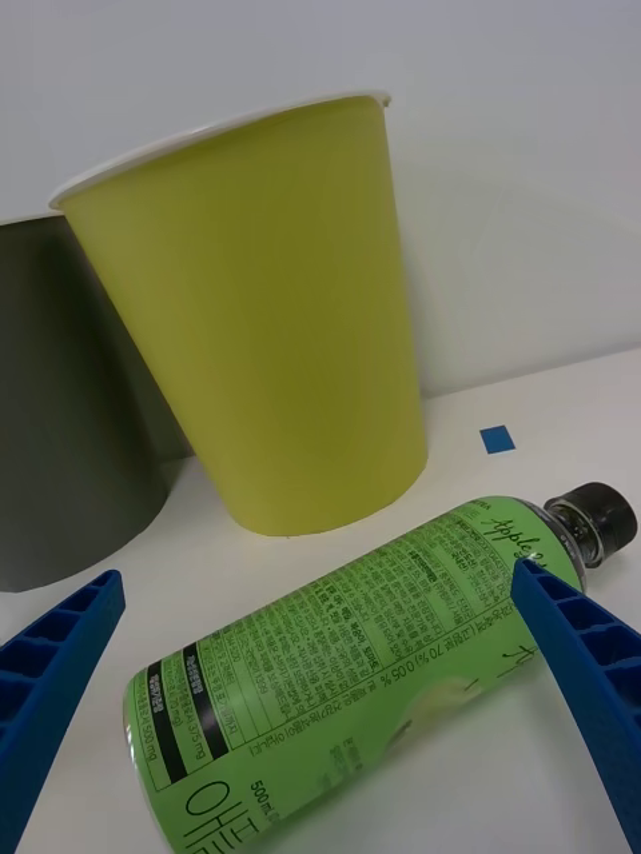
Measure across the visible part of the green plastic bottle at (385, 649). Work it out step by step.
Actual size ≈ 6.1 cm
Opposite edges: (343, 568), (427, 729)
Apparent size = sqrt((427 - 343)^2 + (729 - 568)^2) = 182 px
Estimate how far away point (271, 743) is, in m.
0.157
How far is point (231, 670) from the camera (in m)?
0.168
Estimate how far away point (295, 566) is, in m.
0.312
